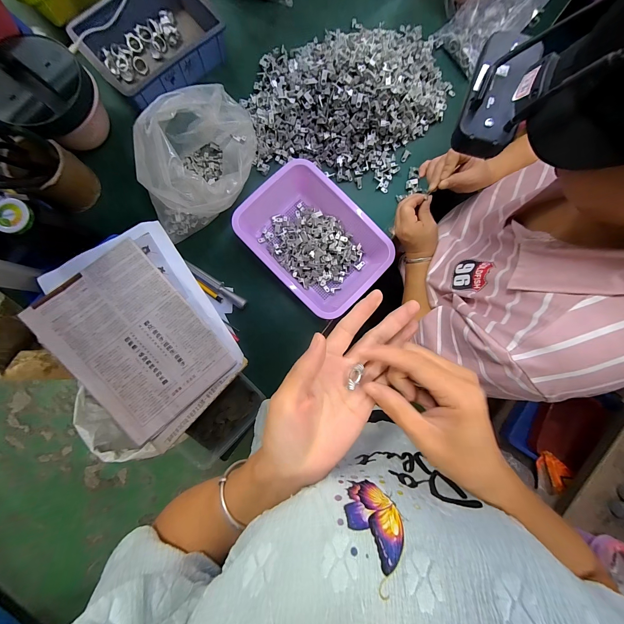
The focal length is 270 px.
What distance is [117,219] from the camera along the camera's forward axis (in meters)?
0.58

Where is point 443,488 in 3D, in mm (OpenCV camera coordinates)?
(104, 139, 218)

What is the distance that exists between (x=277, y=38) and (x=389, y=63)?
0.926 feet

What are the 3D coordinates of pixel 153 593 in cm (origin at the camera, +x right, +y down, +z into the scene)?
(-9.9, 17.7, 17.2)

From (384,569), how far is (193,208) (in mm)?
494

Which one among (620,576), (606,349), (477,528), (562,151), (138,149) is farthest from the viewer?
(620,576)

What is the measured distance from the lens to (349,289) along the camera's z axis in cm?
55.4

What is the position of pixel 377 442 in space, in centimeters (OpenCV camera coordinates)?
(7.3, 14.6, 30.9)

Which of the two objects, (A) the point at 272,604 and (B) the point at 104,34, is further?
(B) the point at 104,34

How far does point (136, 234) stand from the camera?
0.45m

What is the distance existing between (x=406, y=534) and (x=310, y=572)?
2.44 inches

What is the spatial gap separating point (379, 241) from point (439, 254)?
0.350ft

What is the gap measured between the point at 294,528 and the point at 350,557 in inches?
1.44

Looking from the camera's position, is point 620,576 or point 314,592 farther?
point 620,576

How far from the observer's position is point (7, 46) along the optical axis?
0.43 metres

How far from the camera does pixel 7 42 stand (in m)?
0.43

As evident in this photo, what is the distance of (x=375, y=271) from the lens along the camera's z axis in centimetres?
49.9

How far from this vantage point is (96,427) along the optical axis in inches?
26.90

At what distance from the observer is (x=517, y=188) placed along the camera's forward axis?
0.43 m

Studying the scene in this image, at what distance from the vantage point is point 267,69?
0.58m

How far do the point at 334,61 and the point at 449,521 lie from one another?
0.69m

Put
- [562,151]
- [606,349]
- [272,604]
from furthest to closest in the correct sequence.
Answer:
[606,349], [562,151], [272,604]

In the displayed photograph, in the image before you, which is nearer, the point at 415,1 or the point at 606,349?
the point at 606,349
